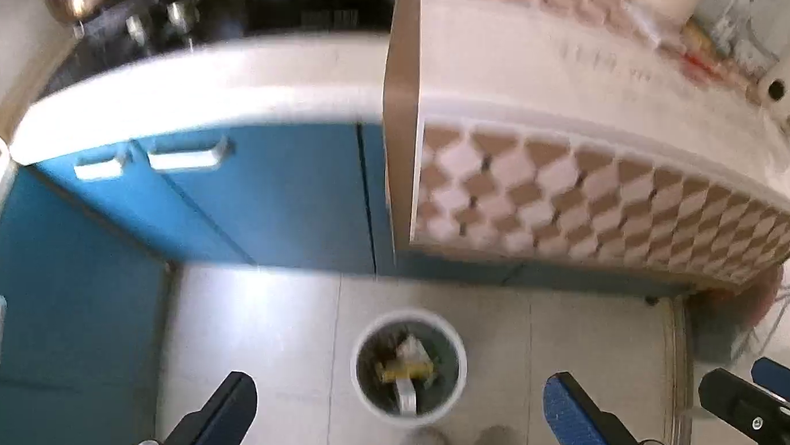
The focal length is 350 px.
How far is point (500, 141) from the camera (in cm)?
33.2
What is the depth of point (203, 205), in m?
0.540
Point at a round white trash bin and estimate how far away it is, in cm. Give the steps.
Position in the image: (454, 342)
Endpoints: (384, 417), (436, 314)
Apparent size = √((436 - 384)² + (417 - 314)²) = 115 px
Real size ≈ 24.9 cm
Depth = focal length · real size / apparent size = 350 · 24.9 / 115 = 75.8 cm
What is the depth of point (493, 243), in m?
0.537
